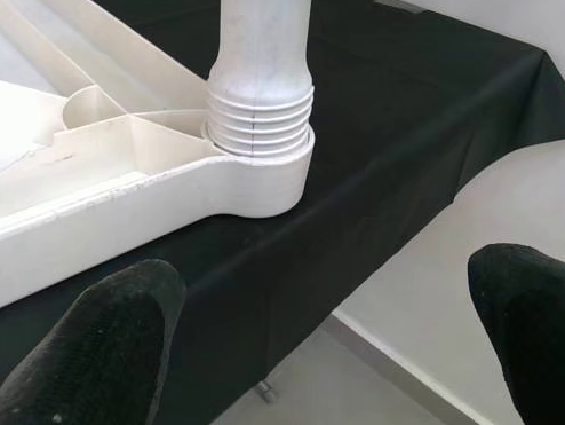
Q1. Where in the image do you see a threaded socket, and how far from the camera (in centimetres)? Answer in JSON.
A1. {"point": [261, 132], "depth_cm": 22.1}

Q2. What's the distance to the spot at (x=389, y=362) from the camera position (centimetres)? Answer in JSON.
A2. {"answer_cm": 93.1}

